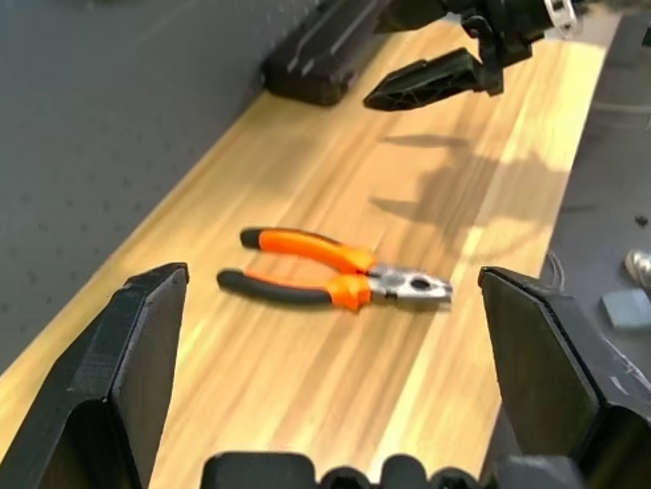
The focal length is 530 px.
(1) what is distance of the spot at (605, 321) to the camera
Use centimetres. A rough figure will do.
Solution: 103
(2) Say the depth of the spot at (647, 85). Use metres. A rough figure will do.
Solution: 1.52
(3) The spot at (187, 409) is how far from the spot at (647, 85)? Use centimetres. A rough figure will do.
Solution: 166
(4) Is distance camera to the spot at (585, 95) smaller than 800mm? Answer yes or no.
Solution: yes
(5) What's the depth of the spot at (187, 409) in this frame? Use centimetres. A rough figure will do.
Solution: 31
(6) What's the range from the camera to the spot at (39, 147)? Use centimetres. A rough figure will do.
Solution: 30
